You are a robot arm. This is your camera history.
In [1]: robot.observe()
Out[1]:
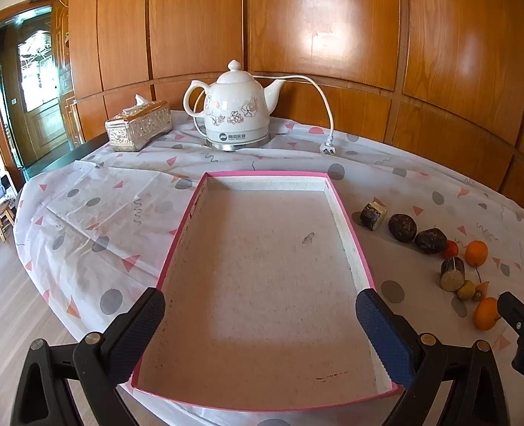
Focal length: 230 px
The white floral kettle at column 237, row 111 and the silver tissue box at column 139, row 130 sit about 28.2 cm from each other.
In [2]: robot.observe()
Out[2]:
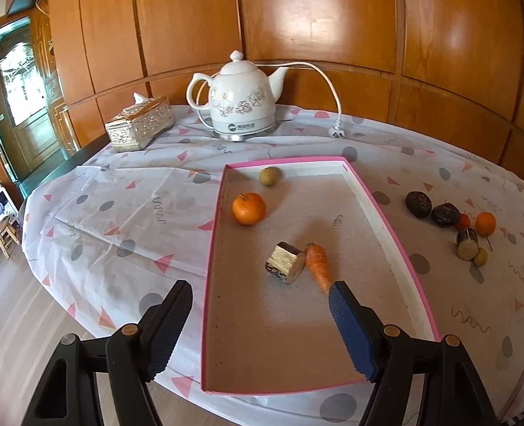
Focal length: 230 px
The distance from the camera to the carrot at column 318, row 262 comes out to 21.0 cm.
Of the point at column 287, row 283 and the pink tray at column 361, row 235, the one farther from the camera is the pink tray at column 361, row 235.
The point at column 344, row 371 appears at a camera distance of 14.4 cm.
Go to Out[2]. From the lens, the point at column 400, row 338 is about 6.3 cm away.
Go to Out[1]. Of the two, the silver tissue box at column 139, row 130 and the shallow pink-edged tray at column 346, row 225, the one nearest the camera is the shallow pink-edged tray.
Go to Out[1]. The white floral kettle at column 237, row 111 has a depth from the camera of 43.8 cm.
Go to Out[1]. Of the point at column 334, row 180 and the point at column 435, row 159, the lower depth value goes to the point at column 334, row 180.
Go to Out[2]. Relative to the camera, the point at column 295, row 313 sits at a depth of 19.0 cm.
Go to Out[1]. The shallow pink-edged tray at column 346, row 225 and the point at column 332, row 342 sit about 13.3 cm from each other.
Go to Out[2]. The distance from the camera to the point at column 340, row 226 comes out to 26.7 cm.
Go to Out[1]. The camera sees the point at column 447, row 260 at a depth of 21.1 cm.
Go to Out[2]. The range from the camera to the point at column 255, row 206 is 26.1 cm.
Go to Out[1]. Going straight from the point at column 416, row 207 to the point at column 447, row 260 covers 15.3 cm.
